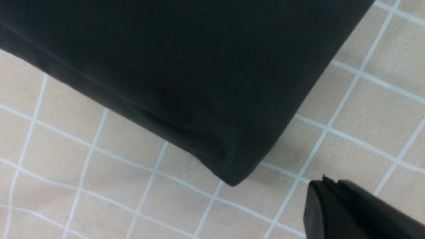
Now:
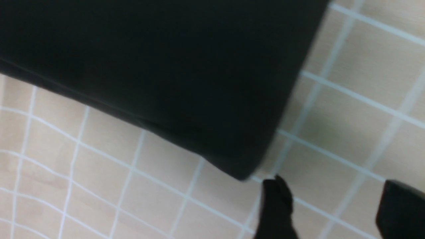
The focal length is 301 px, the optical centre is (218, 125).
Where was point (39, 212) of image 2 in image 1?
out of view
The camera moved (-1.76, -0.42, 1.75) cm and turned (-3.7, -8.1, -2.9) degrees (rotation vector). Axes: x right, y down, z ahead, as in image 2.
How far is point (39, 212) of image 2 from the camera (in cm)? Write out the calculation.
Match in image 1: out of view, so can't triangulate
Depth by eye ≈ 27.7 cm
